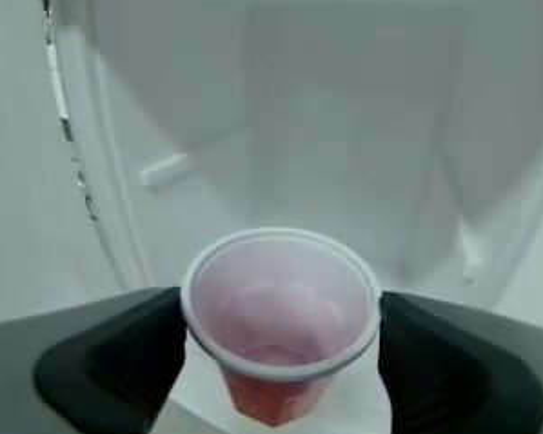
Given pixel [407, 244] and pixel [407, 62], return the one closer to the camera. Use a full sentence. The nearer to the camera, of pixel [407, 244] and pixel [407, 62], is pixel [407, 62].
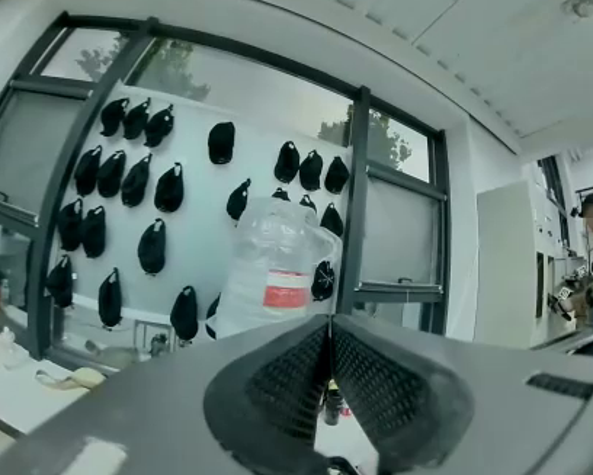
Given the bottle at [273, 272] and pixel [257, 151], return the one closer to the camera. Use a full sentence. The nearer to the camera, of the bottle at [273, 272] and pixel [257, 151], is the bottle at [273, 272].
